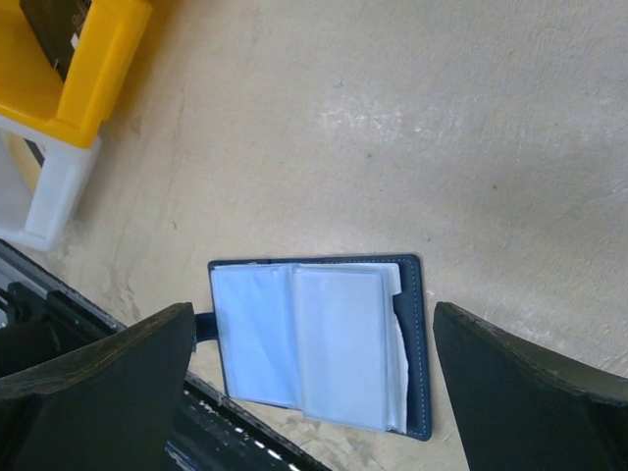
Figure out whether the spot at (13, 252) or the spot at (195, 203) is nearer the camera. the spot at (195, 203)
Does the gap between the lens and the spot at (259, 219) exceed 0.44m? nope
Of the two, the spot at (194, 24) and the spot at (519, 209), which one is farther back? the spot at (194, 24)
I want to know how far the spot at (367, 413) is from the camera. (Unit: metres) 0.242m
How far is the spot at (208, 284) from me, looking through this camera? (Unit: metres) 0.320m
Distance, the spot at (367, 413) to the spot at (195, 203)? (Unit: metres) 0.188m
